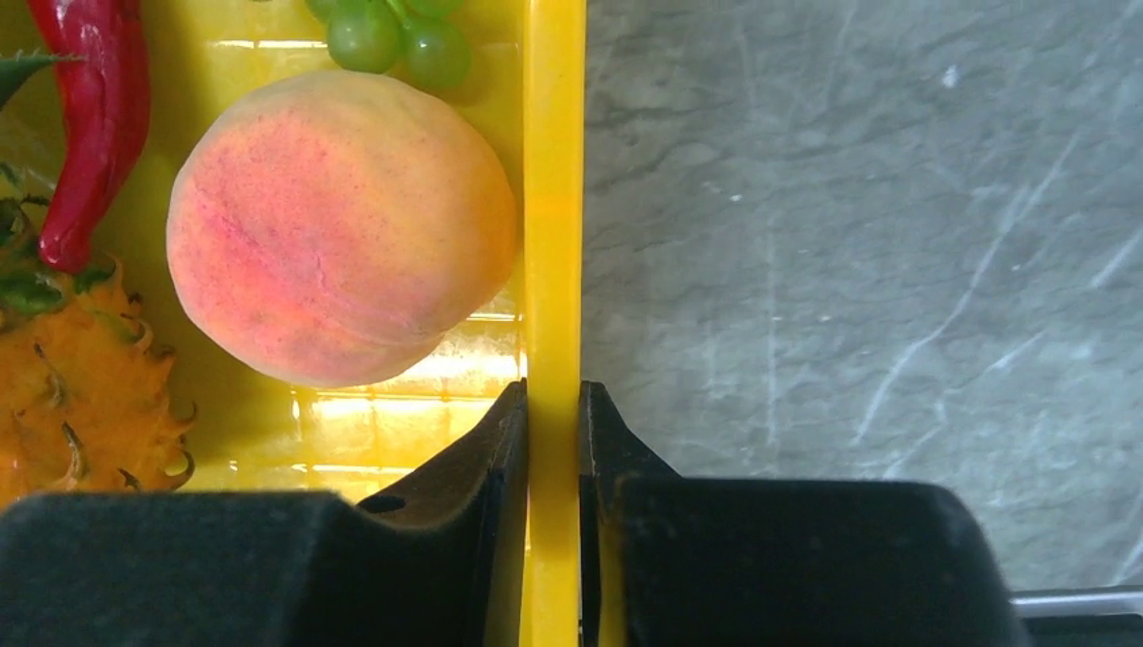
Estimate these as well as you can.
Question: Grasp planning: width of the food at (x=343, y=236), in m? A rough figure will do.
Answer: approximately 0.07 m

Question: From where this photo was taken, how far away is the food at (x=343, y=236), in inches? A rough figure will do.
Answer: approximately 5 in

